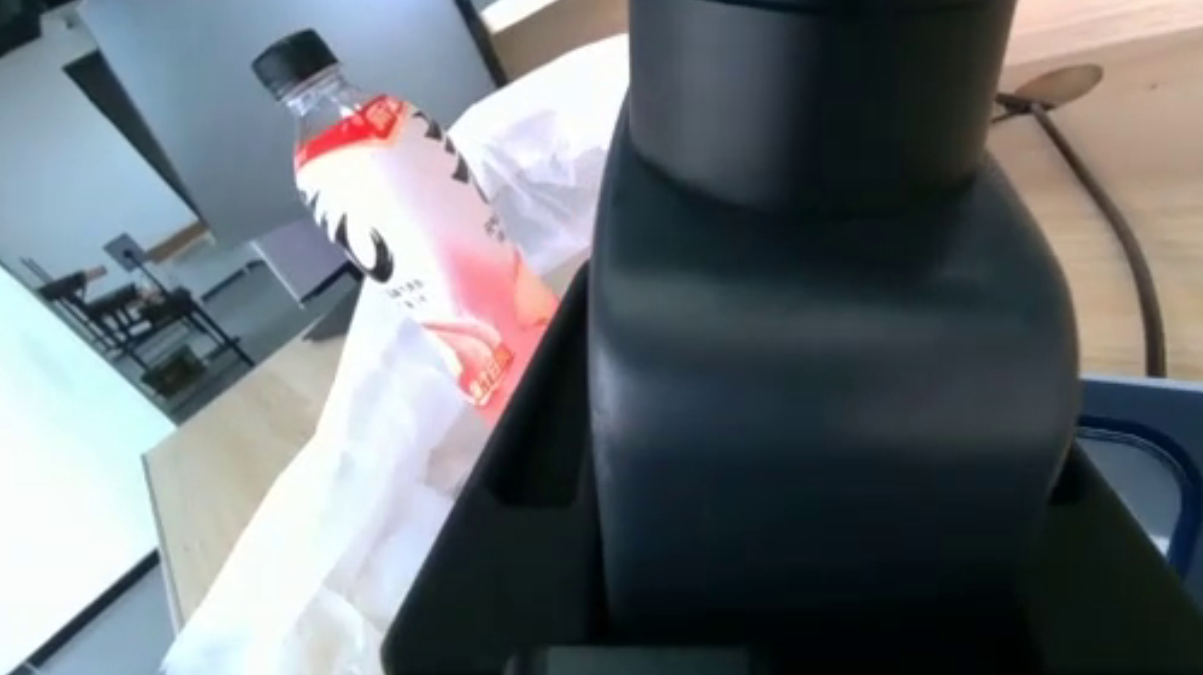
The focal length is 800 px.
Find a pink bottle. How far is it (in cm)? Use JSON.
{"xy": [382, 172], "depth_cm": 31.5}
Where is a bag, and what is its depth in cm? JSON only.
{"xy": [285, 627], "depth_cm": 32.5}
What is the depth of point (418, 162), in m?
0.323
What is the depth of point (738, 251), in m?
0.060
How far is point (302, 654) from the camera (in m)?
0.319
